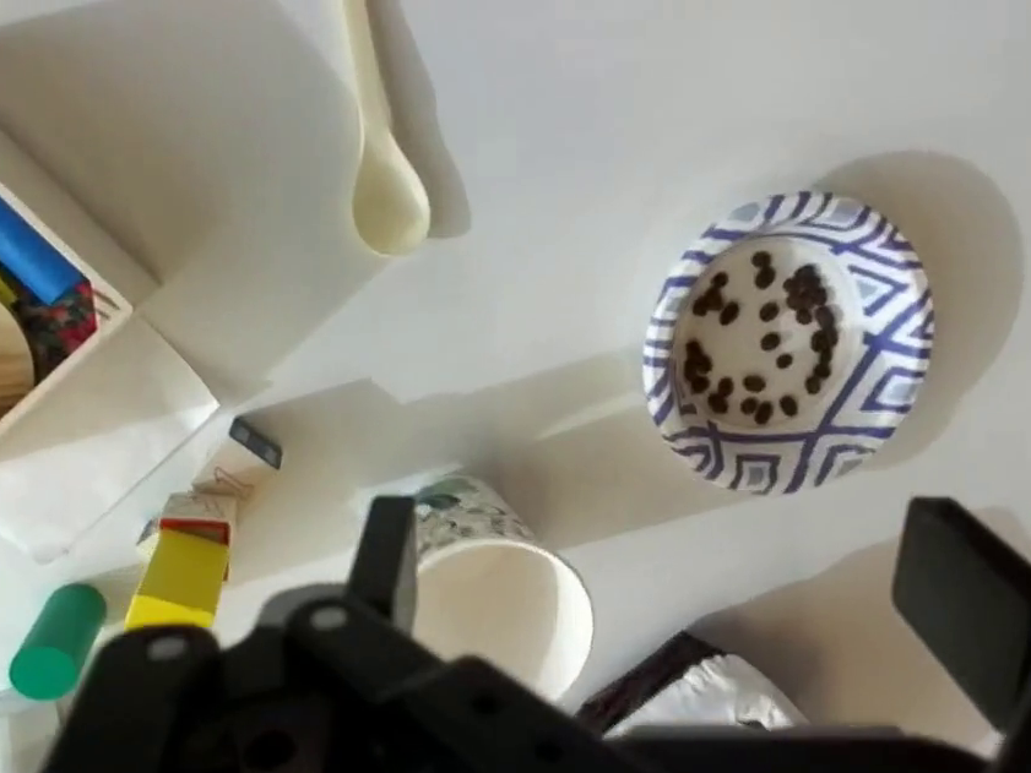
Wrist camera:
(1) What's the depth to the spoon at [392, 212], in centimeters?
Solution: Roughly 41.8 cm.
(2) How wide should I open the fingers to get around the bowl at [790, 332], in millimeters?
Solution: Roughly 148 mm.
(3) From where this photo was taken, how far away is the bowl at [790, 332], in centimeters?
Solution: Roughly 46.9 cm.
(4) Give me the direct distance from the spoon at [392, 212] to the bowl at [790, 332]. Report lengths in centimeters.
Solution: Roughly 21.4 cm.
